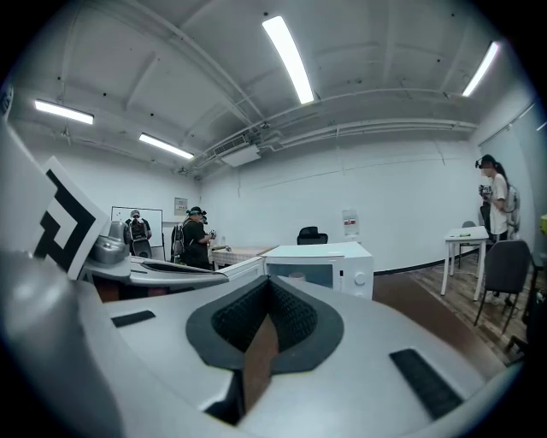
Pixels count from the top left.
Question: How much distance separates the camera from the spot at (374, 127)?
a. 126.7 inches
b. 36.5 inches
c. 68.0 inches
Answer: c.

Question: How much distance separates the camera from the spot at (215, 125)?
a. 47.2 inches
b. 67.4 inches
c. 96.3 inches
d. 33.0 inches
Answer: c.

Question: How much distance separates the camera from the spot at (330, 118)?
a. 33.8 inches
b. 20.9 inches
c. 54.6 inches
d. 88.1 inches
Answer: d.

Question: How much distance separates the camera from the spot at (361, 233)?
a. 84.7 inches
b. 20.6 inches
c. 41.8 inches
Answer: a.

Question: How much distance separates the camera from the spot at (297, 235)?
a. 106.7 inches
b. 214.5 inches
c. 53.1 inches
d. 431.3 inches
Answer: a.

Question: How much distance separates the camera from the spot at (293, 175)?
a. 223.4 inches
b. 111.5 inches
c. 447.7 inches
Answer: b.

